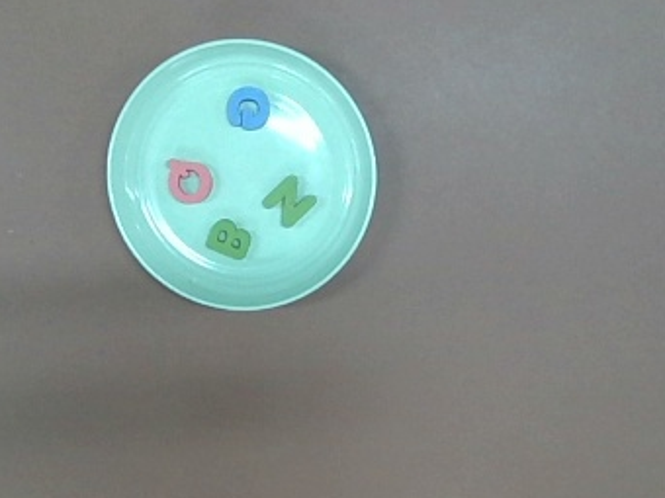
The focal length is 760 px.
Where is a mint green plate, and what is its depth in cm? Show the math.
Pixel: (241, 151)
Opposite edges: (242, 40), (242, 309)
Size in the image = 309 − 40 = 269 px
True size ≈ 19.8 cm
Distance from the camera = focal length × true size / size in the image = 760 × 19.8 / 269 = 55.9 cm
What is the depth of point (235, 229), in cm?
58.3
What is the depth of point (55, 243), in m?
0.591
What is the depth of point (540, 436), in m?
0.612
